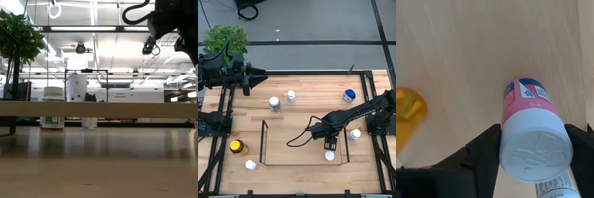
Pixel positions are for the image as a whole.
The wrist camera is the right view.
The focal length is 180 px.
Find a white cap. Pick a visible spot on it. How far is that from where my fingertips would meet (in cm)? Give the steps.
Where the fingertips would meet: pixel (535, 130), depth ≈ 10.9 cm
White cap: pixel (533, 132), depth ≈ 8.2 cm
Forward = object depth - fingertip depth = 8.2 - 10.9 = -2.7 cm
Right of the fingertips ≈ -0.4 cm
Down from the fingertips ≈ -0.4 cm
Straight-line distance = √(forward² + right² + down²) = √((-2.7)² + (-0.4)² + (-0.4)²) = 2.8 cm
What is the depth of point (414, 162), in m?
0.19
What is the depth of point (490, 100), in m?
0.16
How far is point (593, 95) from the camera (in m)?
0.21
